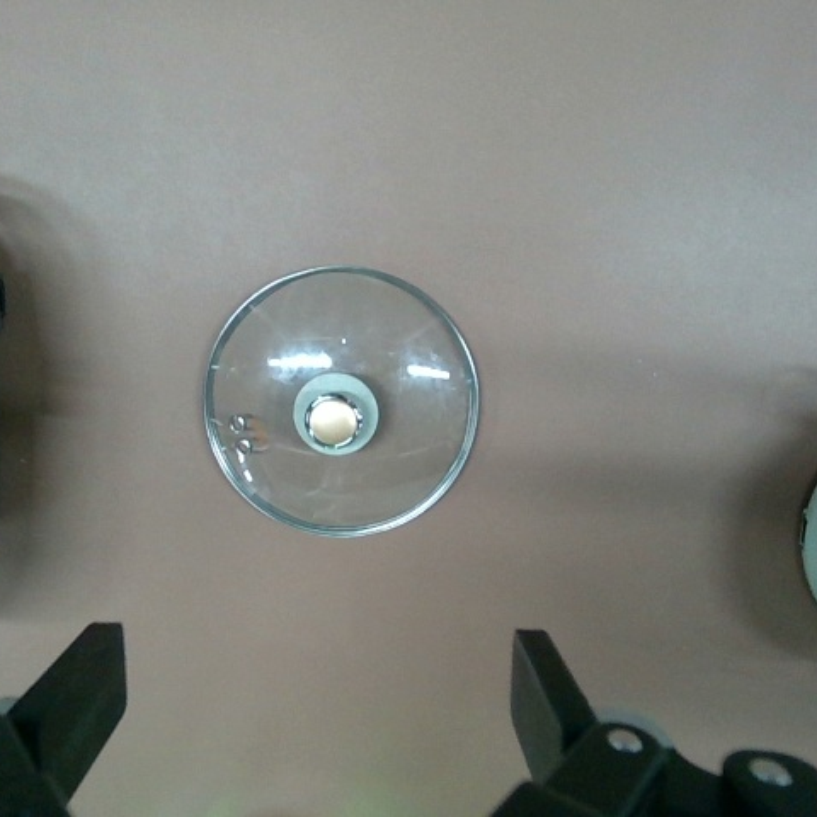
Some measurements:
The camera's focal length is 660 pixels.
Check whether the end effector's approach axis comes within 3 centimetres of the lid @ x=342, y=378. no
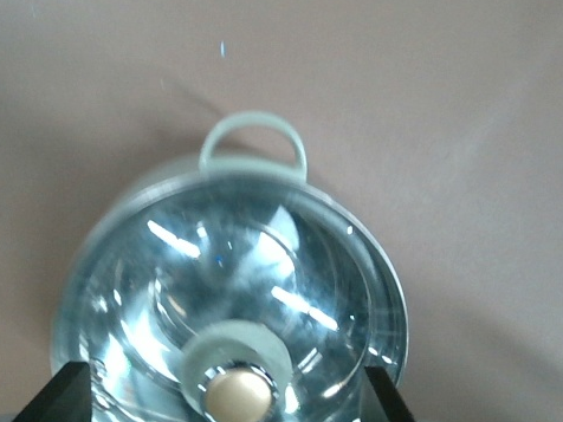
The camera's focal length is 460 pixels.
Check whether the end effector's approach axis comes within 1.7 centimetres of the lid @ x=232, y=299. no
